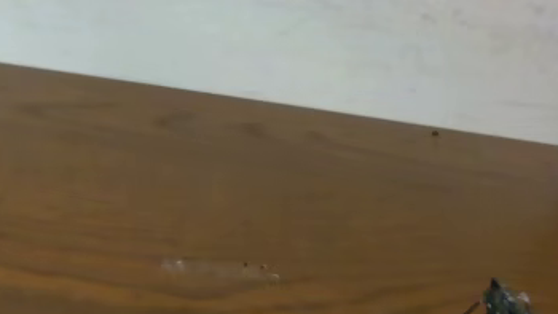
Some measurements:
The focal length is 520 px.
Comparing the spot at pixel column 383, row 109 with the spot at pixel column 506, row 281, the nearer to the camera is the spot at pixel column 506, row 281.
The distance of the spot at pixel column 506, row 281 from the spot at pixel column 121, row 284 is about 29.3 cm.
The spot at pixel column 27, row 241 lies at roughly 33.1 cm from the camera.
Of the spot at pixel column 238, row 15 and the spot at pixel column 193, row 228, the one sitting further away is the spot at pixel column 238, row 15.
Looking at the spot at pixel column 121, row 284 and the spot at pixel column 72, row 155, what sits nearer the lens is the spot at pixel column 121, row 284.
